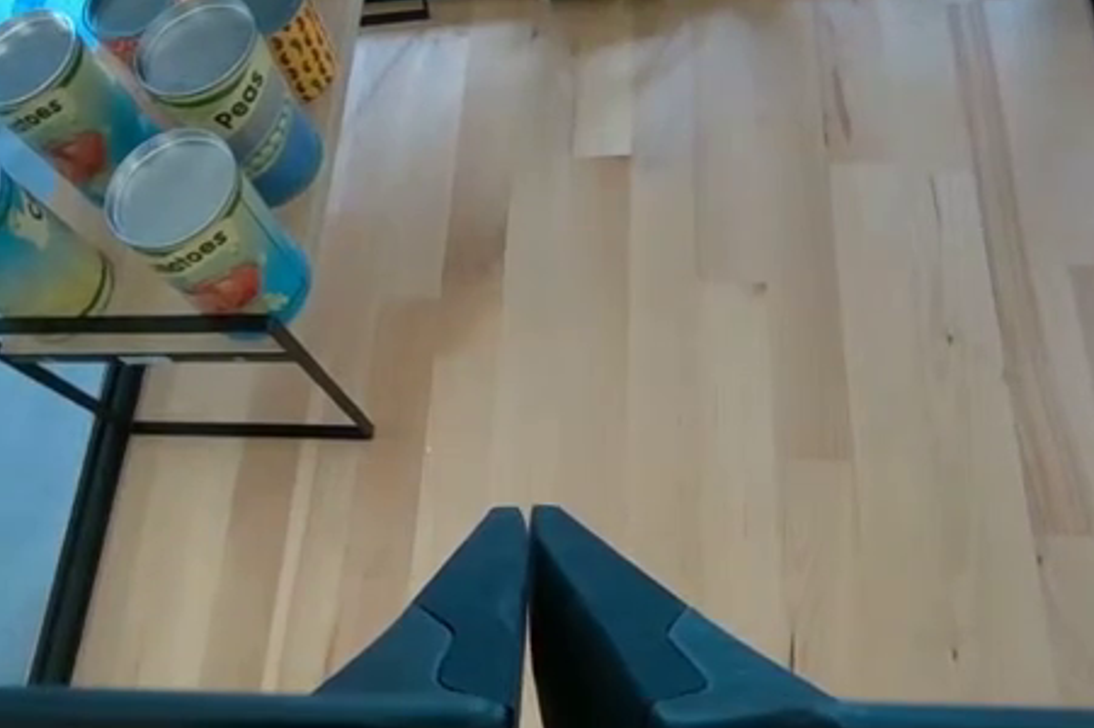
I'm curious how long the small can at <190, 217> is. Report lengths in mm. Somewhere around 114 mm.
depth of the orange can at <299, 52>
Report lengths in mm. The depth is 472 mm.
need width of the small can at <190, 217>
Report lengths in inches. 2.4 in or so.
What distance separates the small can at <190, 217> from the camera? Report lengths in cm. The depth is 36.6 cm.
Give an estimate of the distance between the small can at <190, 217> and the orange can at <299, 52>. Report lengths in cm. My estimate is 16.6 cm.
